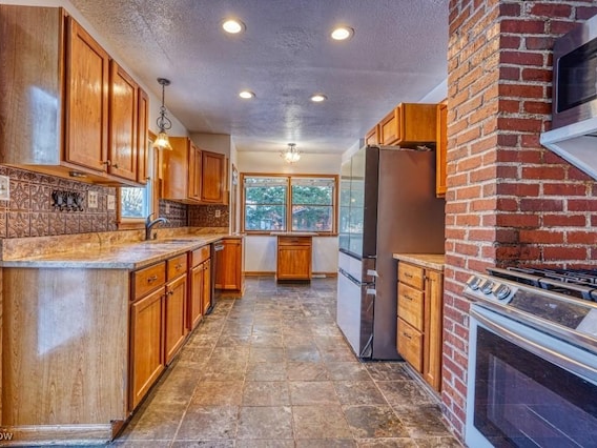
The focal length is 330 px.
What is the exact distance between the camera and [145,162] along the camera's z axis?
2.50m

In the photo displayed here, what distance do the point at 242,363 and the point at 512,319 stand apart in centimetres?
190

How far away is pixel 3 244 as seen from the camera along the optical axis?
152 centimetres

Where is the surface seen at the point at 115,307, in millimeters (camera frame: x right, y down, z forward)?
(-902, 411, 1610)

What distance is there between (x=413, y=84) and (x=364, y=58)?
78 centimetres

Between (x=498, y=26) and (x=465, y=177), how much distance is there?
2.12ft

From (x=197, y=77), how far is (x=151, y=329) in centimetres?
229

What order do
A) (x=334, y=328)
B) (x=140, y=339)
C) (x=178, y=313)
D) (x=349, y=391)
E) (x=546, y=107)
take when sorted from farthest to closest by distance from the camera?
(x=334, y=328), (x=178, y=313), (x=349, y=391), (x=140, y=339), (x=546, y=107)

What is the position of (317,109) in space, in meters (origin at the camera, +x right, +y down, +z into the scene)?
(0.23, -1.38, 4.03)

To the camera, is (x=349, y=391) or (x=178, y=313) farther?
(x=178, y=313)

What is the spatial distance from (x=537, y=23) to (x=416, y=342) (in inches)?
71.4

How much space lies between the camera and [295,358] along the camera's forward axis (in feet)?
8.48

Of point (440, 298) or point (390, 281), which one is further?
point (390, 281)

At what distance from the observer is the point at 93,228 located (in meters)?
2.39

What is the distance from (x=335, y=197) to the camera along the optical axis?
6.69 meters

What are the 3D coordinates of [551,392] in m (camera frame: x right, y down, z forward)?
(0.72, 0.48, 0.96)

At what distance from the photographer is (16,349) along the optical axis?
1.55 metres

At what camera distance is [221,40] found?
244 cm

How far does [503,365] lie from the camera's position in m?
1.17

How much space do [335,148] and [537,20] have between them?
4828mm

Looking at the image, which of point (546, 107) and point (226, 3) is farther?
point (226, 3)

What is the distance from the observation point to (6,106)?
1.48 m

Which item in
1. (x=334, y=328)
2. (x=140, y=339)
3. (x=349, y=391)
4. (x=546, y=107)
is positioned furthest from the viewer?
(x=334, y=328)
